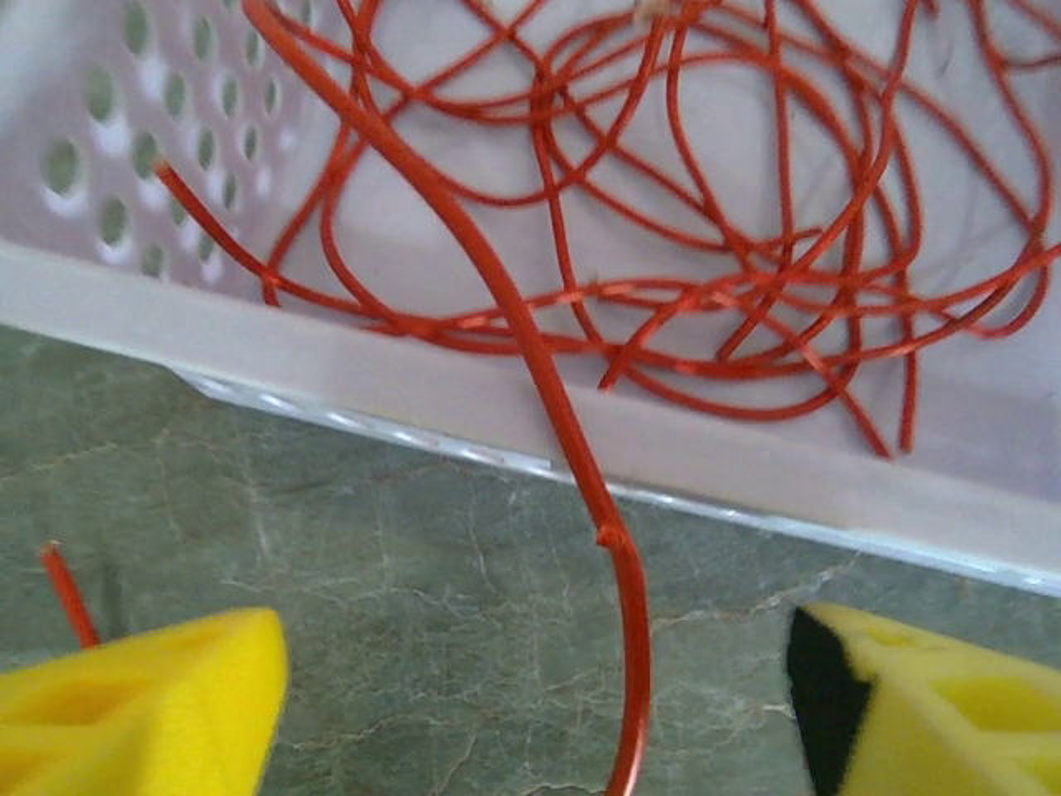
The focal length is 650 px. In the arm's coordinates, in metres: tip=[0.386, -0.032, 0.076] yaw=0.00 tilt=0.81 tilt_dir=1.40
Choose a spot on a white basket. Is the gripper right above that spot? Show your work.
White basket: at (970, 504)
Going straight down, the gripper lands at: (488, 637)
Error right in the picture ≈ 0.057 m
Error up in the picture ≈ 0.016 m
Picture right, in the arm's axes = (cos(yaw), sin(yaw)) = (cos(0.00), sin(0.00)) = (1.000, 0.000)
Picture up, in the arm's axes = (-sin(yaw), cos(yaw)) = (0.000, 1.000)
Move = error right × picture right + error up × picture up = 0.057 × (1.000, 0.000) + 0.016 × (0.000, 1.000) = (0.057, 0.016) m
Goal = tip + move = (0.386, -0.032) + (0.057, 0.016) = (0.443, -0.016) m
Distance to move = √(0.057² + 0.016²) = 0.059 m
Lined up (within 0.02 m)? 0.059 ≥ 0.02, so no
